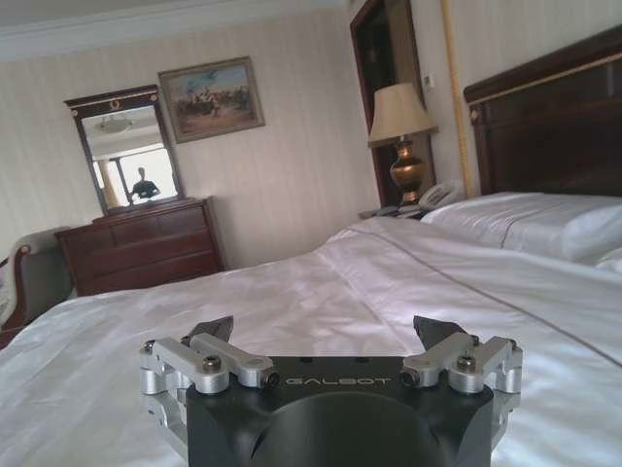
Which is the far one, pixel <335, 95> or the white duvet at <321, 293>? Answer: Pixel <335, 95>
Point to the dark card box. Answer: No dark card box in view
how far away is pixel <351, 91> from the camera in this shot Answer: 3.6 metres
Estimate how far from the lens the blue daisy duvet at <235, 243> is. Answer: Blue daisy duvet not visible
Give me the range from the camera to pixel <332, 294>. Answer: 1.1 metres
